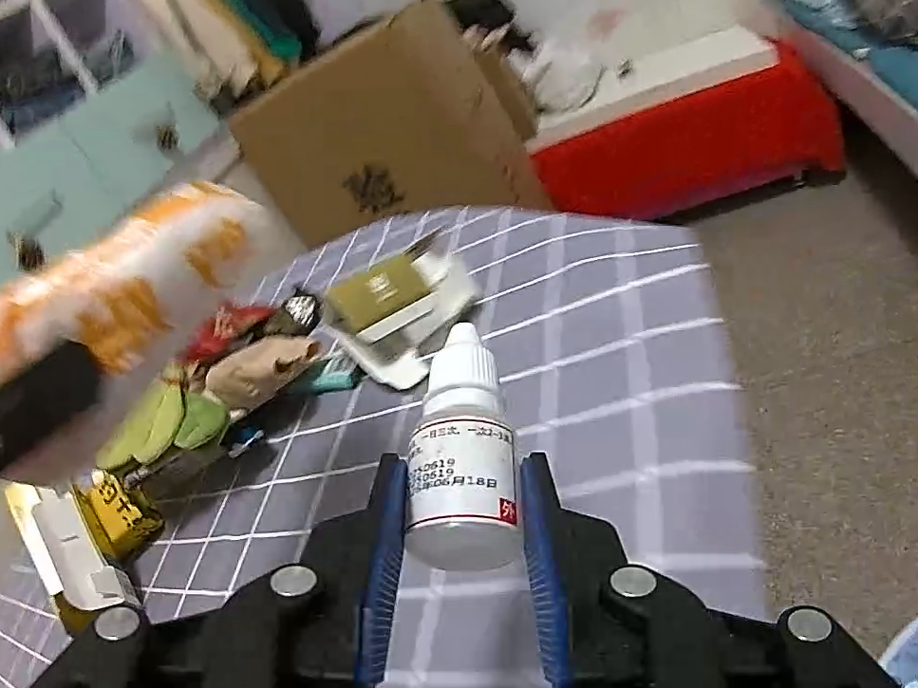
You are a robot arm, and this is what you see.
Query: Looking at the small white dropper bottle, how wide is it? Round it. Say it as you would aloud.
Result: one inch
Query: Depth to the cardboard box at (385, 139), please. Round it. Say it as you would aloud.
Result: forty-two inches
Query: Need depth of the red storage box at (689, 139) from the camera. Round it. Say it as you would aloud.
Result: fifty-one inches
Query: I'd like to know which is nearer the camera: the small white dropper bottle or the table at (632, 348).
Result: the small white dropper bottle
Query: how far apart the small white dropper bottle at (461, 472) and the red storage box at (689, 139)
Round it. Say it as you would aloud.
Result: fifty-five inches
